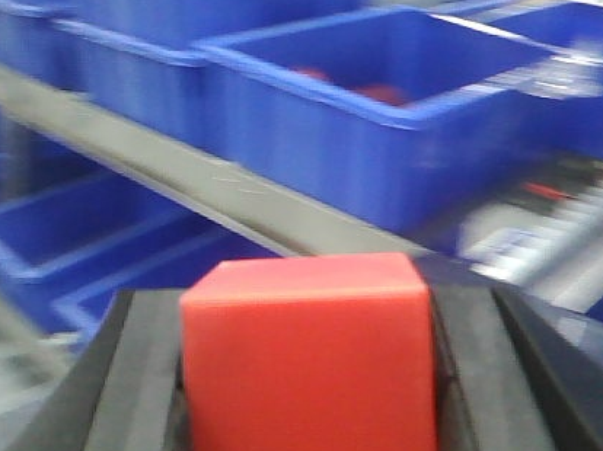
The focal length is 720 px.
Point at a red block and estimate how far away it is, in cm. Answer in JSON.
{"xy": [308, 352], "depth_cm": 9.4}
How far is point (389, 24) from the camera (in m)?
1.219
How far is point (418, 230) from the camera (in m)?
0.867
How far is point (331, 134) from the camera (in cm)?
84.6
